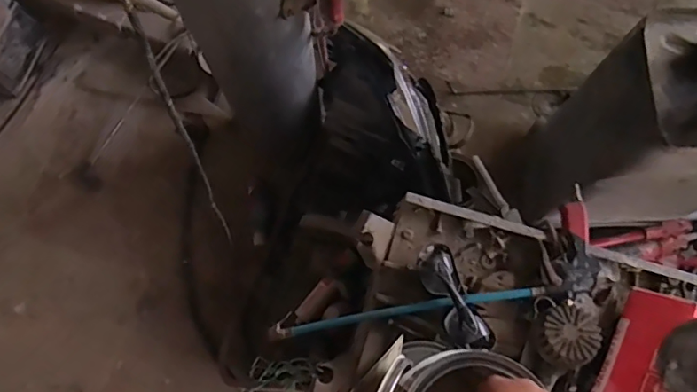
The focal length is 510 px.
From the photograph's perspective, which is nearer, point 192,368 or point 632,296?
point 632,296

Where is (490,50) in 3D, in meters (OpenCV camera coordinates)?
(0.436, -0.444, 1.567)

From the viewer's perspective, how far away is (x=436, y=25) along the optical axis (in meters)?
1.60

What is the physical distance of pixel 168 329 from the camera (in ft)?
4.46

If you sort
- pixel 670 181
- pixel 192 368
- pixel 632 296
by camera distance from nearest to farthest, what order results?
pixel 632 296, pixel 670 181, pixel 192 368

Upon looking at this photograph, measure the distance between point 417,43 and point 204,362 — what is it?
3.621ft

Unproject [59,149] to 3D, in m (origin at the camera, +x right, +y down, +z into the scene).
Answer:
(-0.827, -0.133, 1.466)

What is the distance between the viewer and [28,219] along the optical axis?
1.43 metres

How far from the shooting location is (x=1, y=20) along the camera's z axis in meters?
1.47

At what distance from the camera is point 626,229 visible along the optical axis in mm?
1265

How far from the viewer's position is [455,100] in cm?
150.3

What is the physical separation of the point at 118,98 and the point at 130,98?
0.04m

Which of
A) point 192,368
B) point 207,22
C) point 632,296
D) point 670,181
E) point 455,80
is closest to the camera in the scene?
point 632,296

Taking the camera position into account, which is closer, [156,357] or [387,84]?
[387,84]

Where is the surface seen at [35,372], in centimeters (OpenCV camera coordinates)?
(-82.1, 46.2, 134.3)

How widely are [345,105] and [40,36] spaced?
101.2cm

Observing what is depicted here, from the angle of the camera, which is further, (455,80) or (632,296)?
(455,80)

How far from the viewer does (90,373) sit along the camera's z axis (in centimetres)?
134.1

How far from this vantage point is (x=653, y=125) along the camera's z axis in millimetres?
845

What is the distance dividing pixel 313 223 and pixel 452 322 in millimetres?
699

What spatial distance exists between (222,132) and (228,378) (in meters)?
0.69

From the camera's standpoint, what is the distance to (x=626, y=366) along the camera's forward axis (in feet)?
1.97

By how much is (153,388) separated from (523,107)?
1281mm
